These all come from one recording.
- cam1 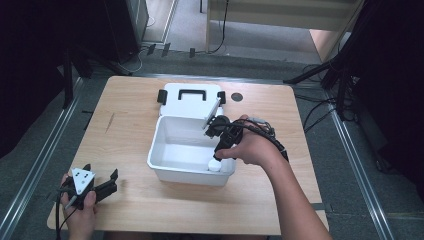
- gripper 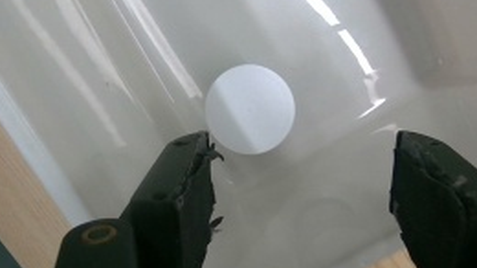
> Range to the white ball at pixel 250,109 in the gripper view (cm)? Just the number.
17.8
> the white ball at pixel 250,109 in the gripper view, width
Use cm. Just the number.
4.0
